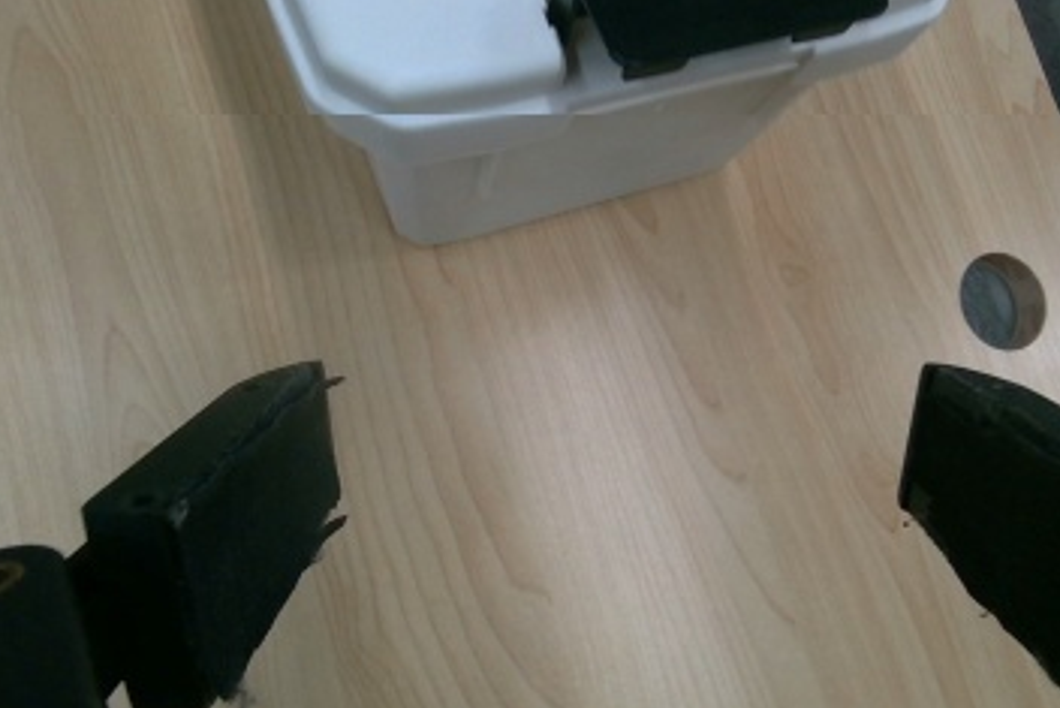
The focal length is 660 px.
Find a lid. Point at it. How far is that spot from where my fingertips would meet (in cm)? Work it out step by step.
Where the fingertips would meet: at (616, 393), depth ≈ 11.2 cm
Lid: at (417, 52), depth ≈ 14.3 cm
Forward = object depth − fingertip depth = 14.3 − 11.2 = 3.1 cm
Right of the fingertips ≈ -4.1 cm
Down from the fingertips ≈ -7.3 cm
Distance = √(forward² + right² + down²) = √(3.1² + (-4.1)² + (-7.3)²) = 8.9 cm
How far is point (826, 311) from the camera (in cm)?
30.4
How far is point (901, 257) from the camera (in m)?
0.316
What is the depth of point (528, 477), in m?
0.269
